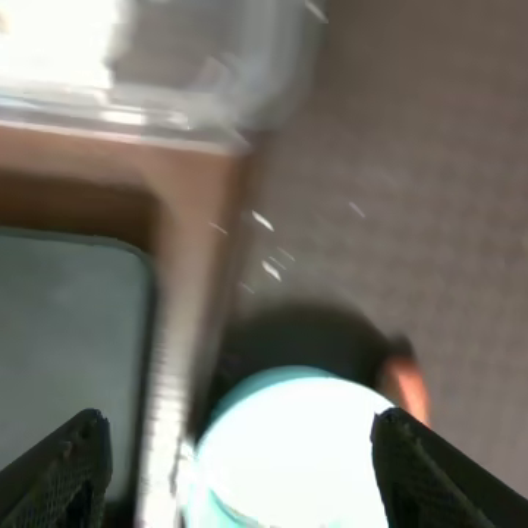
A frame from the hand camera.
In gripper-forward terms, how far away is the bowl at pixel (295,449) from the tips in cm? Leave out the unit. 12.5
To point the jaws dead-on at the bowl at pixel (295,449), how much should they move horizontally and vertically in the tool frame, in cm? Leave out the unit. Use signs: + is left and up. [-3.3, -14.0]
